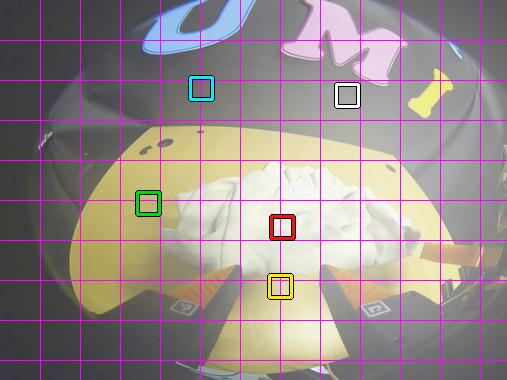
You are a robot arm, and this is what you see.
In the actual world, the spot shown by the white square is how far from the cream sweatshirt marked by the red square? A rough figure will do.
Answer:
460 millimetres
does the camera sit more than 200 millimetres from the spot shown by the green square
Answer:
Yep
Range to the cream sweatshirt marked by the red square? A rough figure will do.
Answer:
Its depth is about 278 millimetres.
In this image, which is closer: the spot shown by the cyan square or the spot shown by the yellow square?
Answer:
The spot shown by the yellow square is nearer.
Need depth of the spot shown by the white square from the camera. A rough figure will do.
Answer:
The depth is 372 millimetres.
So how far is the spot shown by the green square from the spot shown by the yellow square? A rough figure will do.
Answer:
About 325 millimetres apart.
